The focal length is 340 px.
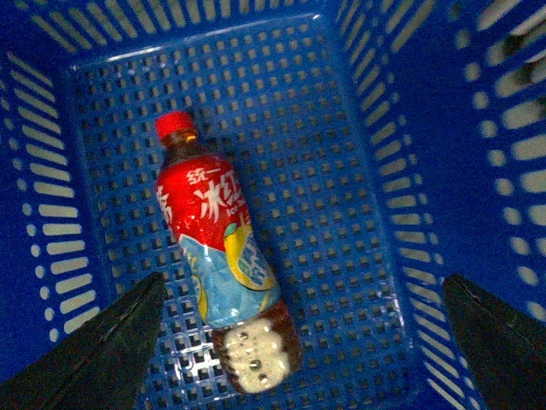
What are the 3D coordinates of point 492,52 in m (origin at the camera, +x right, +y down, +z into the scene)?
(0.109, -0.078, 0.167)

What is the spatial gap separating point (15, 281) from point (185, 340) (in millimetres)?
143

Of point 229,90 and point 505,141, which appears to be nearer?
point 505,141

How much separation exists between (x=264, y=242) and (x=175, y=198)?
0.312 feet

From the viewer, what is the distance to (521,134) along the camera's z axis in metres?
0.163

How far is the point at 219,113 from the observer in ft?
1.051

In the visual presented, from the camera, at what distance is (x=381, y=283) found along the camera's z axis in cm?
31.6

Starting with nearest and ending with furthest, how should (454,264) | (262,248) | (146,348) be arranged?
(146,348), (454,264), (262,248)

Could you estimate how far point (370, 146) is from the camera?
0.308 metres

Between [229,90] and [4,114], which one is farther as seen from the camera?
[229,90]

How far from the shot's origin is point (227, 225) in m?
0.256

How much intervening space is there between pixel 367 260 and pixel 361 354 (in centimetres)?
8.6

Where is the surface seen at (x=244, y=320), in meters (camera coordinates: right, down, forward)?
(-0.021, 0.082, 0.250)

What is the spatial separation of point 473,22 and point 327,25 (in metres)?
0.183

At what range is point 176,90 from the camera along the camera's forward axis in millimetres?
320

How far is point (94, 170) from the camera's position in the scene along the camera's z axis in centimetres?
31.3

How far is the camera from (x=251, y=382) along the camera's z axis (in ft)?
0.813

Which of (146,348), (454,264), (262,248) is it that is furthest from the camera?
(262,248)

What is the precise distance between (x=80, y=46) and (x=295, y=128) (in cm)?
20.7

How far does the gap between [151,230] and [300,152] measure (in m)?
0.156

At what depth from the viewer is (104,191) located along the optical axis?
0.312 metres

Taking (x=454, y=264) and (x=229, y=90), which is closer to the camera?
(x=454, y=264)

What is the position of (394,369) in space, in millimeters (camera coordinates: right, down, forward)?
(112, 148, 312)
